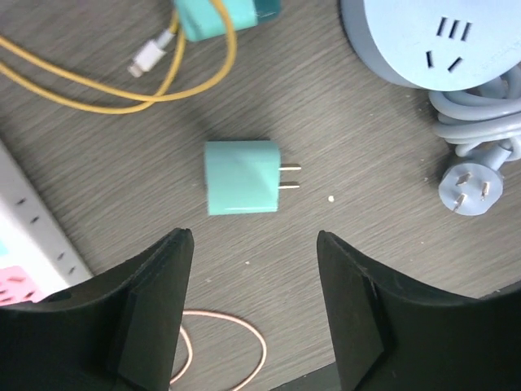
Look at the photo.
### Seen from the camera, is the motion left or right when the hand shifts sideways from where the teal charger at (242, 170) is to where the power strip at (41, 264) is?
left

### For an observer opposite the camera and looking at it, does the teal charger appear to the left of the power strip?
yes

